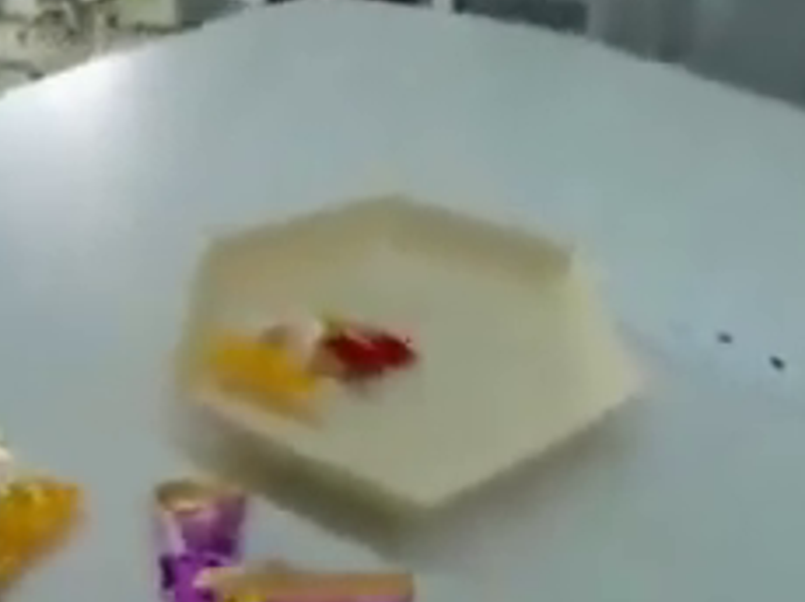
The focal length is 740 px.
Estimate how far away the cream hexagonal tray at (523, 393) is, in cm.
32.6
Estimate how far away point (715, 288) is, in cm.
41.4
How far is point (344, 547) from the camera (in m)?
0.269
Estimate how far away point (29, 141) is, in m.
0.594
